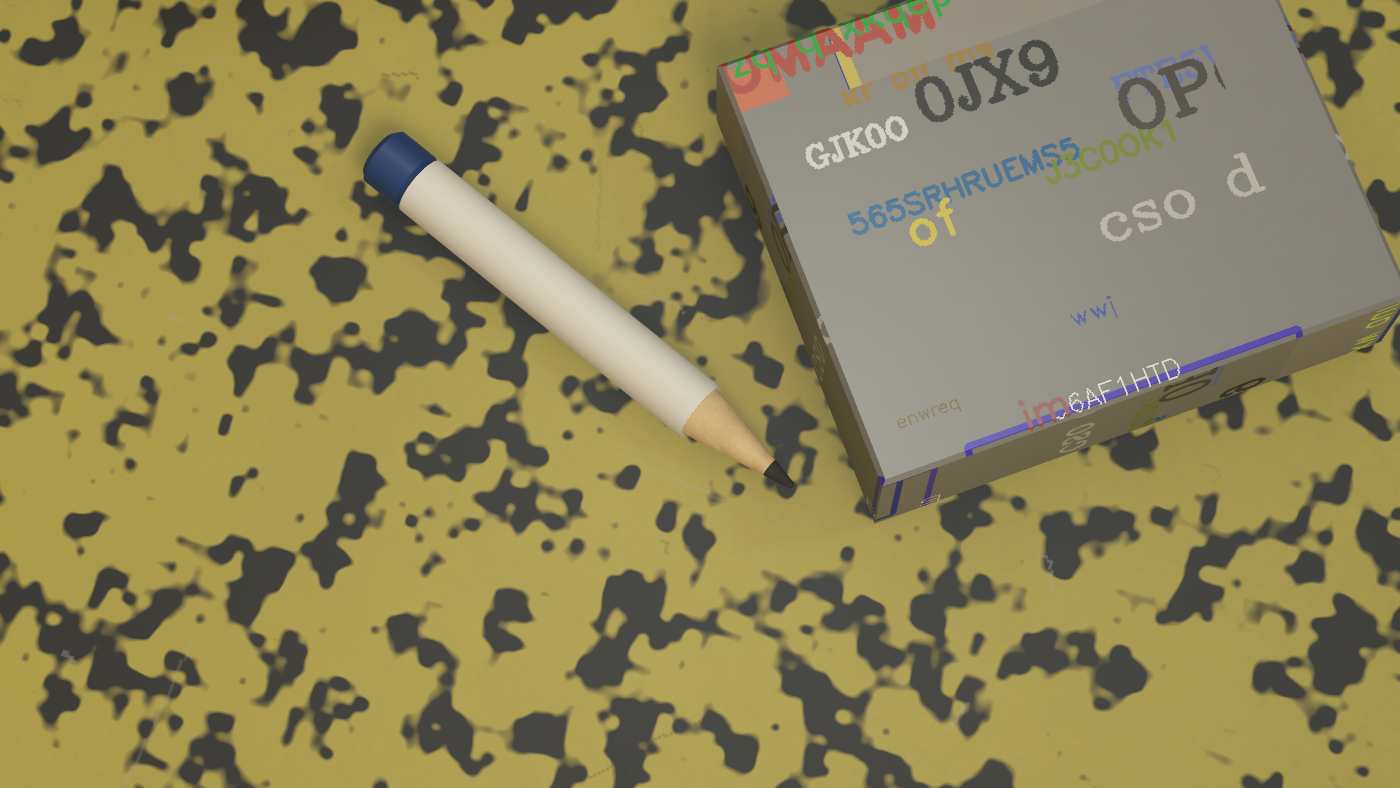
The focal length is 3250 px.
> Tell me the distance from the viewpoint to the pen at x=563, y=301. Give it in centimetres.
Around 52.4 cm.
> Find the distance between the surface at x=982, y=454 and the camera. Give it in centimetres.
Around 50.4 cm.
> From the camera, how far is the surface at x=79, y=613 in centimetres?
Around 52.1 cm.
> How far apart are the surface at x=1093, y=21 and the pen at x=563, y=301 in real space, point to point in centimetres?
Around 9.6 cm.
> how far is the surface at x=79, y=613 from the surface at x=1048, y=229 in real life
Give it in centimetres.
Around 16.6 cm.
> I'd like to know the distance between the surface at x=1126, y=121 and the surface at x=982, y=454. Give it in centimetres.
Around 5.9 cm.
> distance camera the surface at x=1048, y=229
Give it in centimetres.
Around 51.1 cm.
